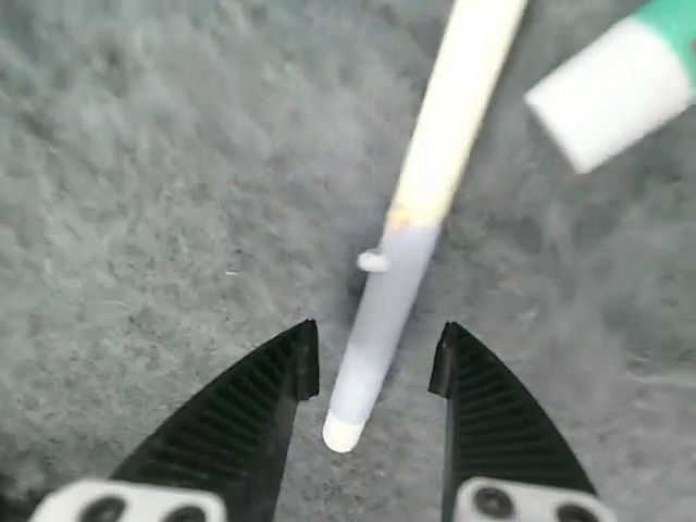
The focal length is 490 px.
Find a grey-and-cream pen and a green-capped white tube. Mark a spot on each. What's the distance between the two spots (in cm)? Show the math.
Grey-and-cream pen: pixel (397, 273), depth ≈ 11.5 cm
Green-capped white tube: pixel (609, 91), depth ≈ 8.7 cm
Offset across the image ≈ 4.8 cm
Depth offset = 11.5 − 8.7 = 2.8 cm
Total distance = √(offset across the image² + depth offset²) = √(4.8² + 2.8²) = 5.6 cm
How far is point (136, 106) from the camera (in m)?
0.107
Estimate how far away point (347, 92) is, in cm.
10.3
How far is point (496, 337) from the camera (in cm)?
13.2
